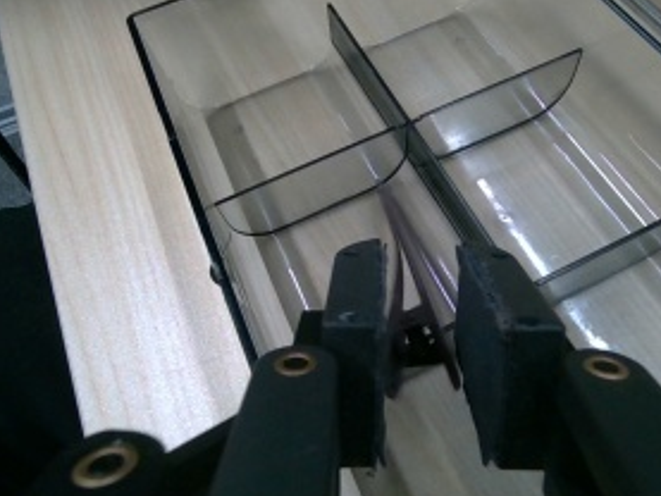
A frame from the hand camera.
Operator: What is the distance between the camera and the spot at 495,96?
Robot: 0.156 metres
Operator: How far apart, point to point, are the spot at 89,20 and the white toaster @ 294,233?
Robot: No white toaster in this image
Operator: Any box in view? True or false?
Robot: True
